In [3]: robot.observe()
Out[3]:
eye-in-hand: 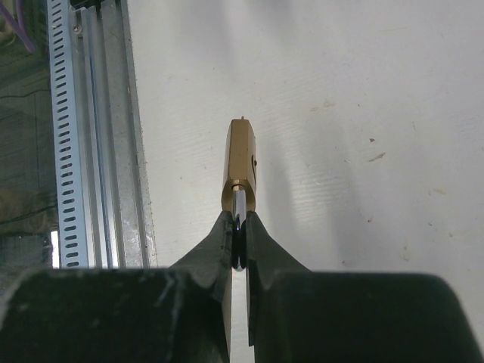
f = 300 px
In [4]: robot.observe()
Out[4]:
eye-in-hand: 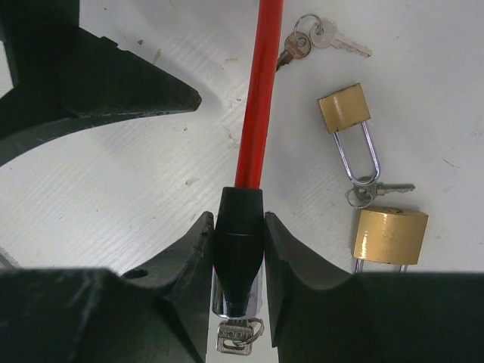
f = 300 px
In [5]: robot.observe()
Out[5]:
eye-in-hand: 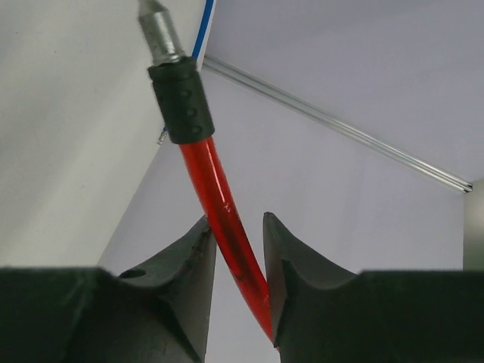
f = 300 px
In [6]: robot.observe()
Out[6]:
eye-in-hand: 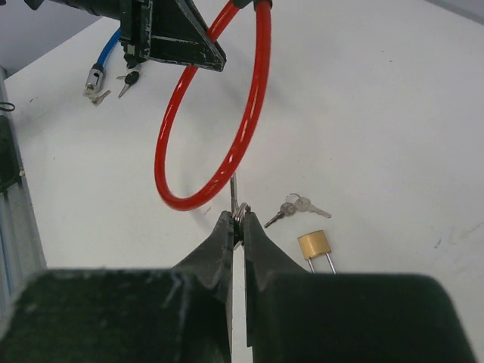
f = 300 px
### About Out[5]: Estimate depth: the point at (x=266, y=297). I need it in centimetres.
12.0 cm

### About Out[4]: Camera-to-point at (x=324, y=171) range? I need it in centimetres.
22.4 cm

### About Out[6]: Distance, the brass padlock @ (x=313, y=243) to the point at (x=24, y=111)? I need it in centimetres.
63.6 cm

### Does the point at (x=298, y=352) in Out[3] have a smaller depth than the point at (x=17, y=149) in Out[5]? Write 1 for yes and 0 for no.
1

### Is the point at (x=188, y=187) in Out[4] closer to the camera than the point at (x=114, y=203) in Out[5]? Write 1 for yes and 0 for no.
1

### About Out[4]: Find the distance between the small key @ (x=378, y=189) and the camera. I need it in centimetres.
22.0 cm

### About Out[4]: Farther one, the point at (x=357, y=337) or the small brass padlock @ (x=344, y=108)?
the small brass padlock @ (x=344, y=108)

